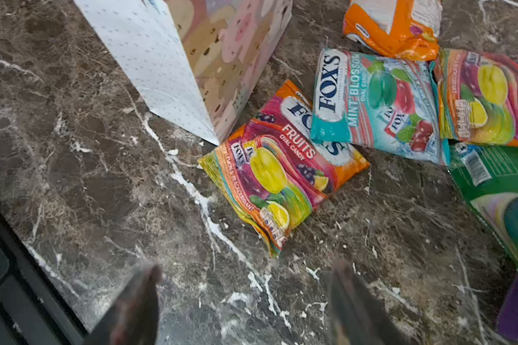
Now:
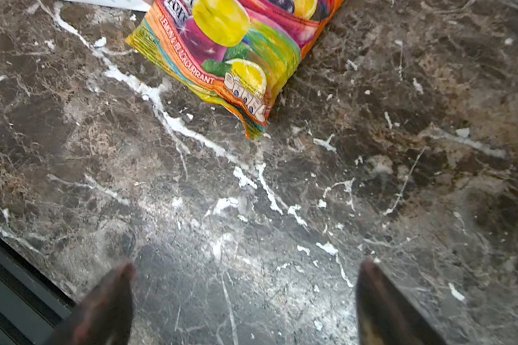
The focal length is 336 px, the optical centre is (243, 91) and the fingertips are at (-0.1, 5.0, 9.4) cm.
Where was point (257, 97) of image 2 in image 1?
[280, 230]
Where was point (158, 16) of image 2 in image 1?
[224, 152]
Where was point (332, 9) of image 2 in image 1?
[334, 189]
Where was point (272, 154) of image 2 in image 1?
[277, 269]
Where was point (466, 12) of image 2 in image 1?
[407, 215]
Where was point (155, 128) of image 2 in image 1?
[198, 226]
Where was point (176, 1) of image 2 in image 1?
[240, 148]
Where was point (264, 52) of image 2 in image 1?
[292, 203]
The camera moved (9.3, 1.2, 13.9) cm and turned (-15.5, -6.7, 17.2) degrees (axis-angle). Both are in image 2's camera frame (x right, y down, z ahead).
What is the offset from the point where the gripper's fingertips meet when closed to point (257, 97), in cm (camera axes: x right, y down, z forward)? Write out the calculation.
Match in image 1: (280, 230)
Lens distortion: small
With the camera's turn undone = (280, 230) rotated by (15.5, 6.7, -17.2) degrees = (341, 114)
Shift in x = 341 − 257 = 84 px
Pixels from centre = 341 − 243 = 98 px
Depth = (focal length × move right − pixels from centre × move ahead) ÷ shift = (336 × 9.3 − 98 × 13.9) ÷ 84 = (3124.8 − 1362.2) ÷ 84 = 1762.6 ÷ 84 = 21.0 cm
Right of the camera = (x − centre x) × depth ÷ focal length = (257 − 243) × 21.0 ÷ 336 = 0.9 cm
Down from the camera = (y − centre y) × depth ÷ focal length = (97 − 91) × 21.0 ÷ 336 = 0.4 cm
Offset = (right, down, depth) − fingertips = (0.9, 0.4, 21.0) − (-0.1, 5.0, 9.4) = (1.0, -4.6, 11.6) cm
Would closing now pinch that exact spot? no
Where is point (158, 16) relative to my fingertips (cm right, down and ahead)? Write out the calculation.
Match in image 1: (224, 152)
Lens distortion: small
With the camera's turn undone = (224, 152) rotated by (15.5, 6.7, -17.2) degrees = (268, 59)
Shift in x = 268 − 158 = 110 px
Pixels from centre = 268 − 243 = 25 px
Depth = (focal length × move right − pixels from centre × move ahead) ÷ shift = (336 × 9.3 − 25 × 13.9) ÷ 110 = (3124.8 − 347.5) ÷ 110 = 2777.3 ÷ 110 = 25.2 cm
Right of the camera ≈ -6.4 cm
Down from the camera ≈ -5.3 cm
Offset = (right, down, depth) − fingertips = (-6.4, -5.3, 25.2) − (-0.1, 5.0, 9.4) = (-6.3, -10.3, 15.8) cm
Would closing now pinch that exact spot? no
